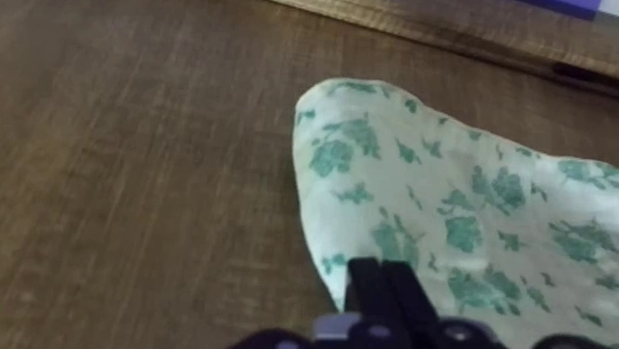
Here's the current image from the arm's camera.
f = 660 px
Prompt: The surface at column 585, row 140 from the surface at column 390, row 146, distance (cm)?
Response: 12.5 cm.

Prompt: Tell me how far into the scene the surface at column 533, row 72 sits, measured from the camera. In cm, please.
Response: 32.3 cm.

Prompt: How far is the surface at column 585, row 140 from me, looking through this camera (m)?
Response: 0.296 m.

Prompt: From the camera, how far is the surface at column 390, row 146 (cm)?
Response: 21.2 cm.

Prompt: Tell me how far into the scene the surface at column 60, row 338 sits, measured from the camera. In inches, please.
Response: 6.4 in.

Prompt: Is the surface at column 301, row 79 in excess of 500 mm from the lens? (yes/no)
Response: No.

